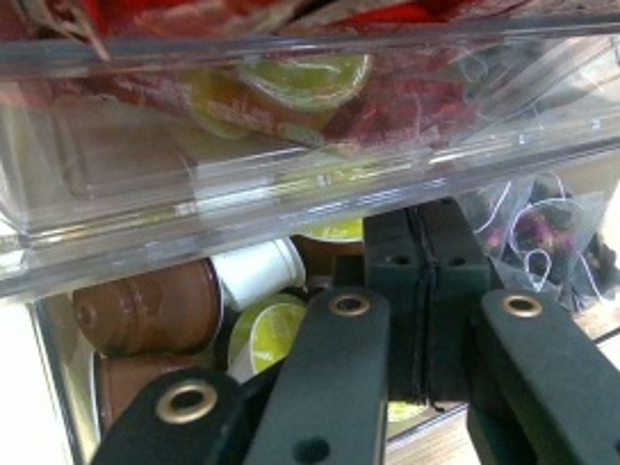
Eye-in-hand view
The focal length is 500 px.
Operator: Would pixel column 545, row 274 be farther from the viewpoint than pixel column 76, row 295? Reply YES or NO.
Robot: YES
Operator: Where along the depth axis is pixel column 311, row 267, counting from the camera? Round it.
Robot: The camera is 19 cm from pixel column 311, row 267.
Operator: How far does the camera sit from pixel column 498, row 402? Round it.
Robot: The depth is 7 cm.
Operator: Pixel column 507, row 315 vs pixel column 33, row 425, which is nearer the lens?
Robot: I'd say pixel column 507, row 315.
